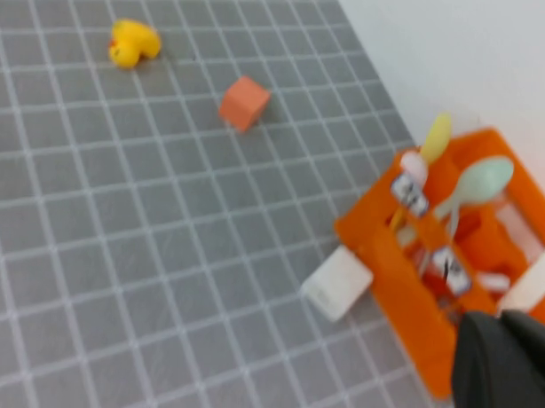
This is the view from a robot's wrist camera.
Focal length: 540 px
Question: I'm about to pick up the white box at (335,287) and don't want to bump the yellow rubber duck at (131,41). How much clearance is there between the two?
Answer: 0.283 meters

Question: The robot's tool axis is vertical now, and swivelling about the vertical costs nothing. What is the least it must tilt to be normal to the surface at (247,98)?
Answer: 3 deg

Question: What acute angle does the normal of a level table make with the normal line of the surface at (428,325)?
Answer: 89 deg

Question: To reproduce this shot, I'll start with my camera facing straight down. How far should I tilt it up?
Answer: 35 deg

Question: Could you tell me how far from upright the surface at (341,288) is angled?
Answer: 90 deg

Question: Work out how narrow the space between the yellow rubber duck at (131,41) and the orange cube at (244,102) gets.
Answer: 0.088 meters

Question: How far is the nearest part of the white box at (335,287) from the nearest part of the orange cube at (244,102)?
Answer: 0.160 meters

